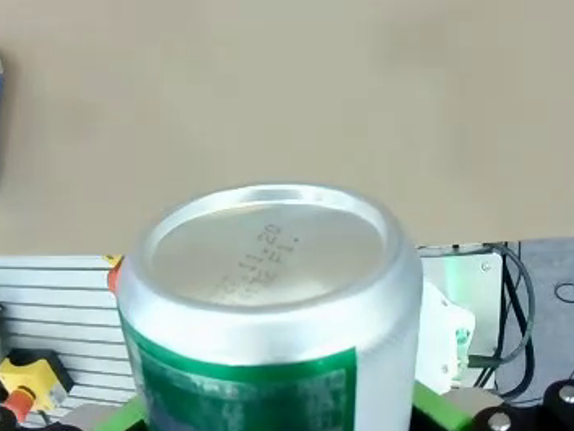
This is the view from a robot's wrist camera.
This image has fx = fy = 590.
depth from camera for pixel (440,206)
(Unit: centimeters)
39.9

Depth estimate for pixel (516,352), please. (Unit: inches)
22.8

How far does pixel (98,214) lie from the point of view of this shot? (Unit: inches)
18.0

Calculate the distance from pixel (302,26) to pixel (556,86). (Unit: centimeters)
16.7

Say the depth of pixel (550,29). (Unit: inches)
12.6

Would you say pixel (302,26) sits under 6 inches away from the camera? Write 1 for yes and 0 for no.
0

